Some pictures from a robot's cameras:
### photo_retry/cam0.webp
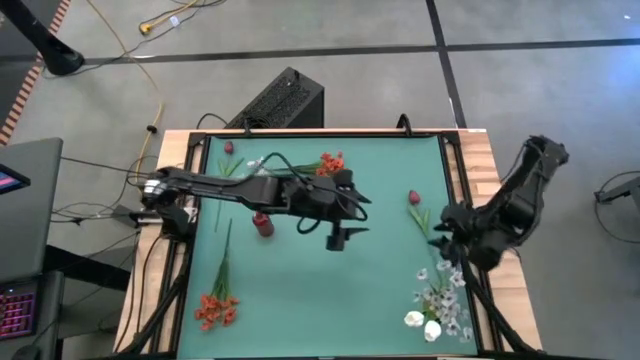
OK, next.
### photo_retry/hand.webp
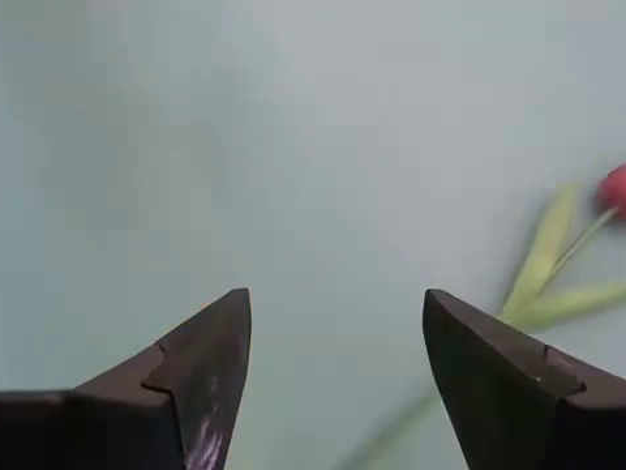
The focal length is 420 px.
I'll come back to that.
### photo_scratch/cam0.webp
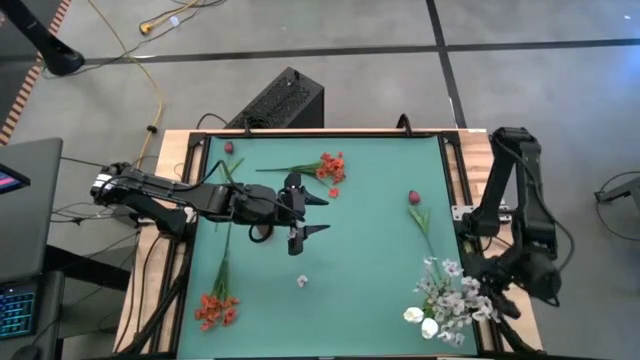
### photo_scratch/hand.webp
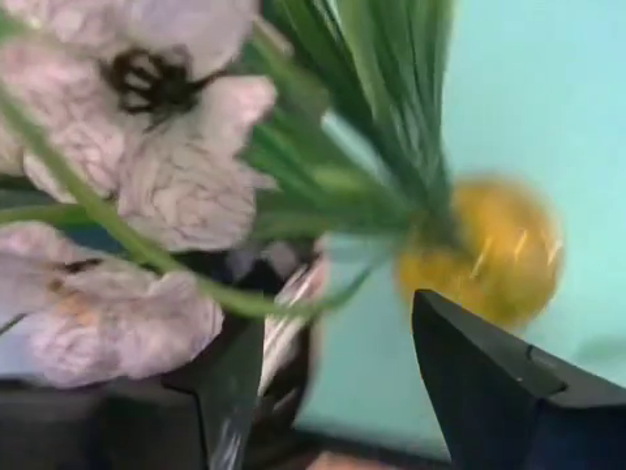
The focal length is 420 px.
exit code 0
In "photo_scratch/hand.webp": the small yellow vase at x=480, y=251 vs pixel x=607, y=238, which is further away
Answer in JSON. {"result": "pixel x=607, y=238"}
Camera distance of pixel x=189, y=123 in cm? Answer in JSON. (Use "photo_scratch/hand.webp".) {"result_cm": 8.5}
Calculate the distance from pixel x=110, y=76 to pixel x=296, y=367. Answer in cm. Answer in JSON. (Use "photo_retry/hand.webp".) {"result_cm": 29.8}
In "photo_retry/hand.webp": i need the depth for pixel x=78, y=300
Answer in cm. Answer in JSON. {"result_cm": 32.2}
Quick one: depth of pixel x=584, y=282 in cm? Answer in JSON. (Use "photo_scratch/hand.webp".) {"result_cm": 22.6}
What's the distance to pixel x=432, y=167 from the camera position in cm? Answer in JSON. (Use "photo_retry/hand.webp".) {"result_cm": 29.3}
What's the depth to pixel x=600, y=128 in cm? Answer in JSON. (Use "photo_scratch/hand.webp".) {"result_cm": 23.5}
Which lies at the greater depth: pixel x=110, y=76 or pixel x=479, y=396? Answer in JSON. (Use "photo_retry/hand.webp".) {"result": "pixel x=110, y=76"}
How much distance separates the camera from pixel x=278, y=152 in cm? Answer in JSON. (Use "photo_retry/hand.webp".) {"result_cm": 32.0}
